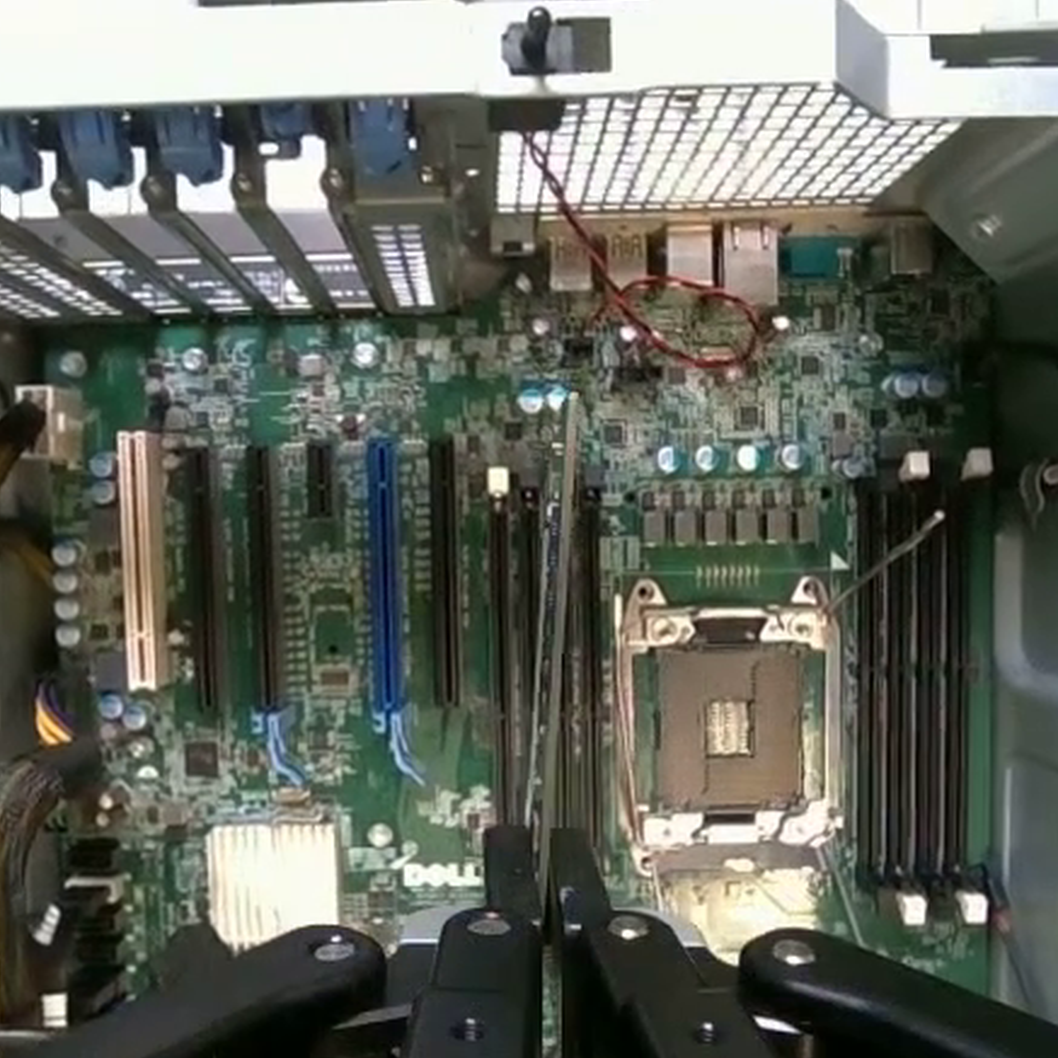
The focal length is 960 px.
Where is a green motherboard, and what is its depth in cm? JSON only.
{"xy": [315, 759], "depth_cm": 33.0}
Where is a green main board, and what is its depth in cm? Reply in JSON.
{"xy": [412, 381], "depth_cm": 32.2}
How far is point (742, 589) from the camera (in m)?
0.323
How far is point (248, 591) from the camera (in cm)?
32.6
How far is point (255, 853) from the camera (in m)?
0.324
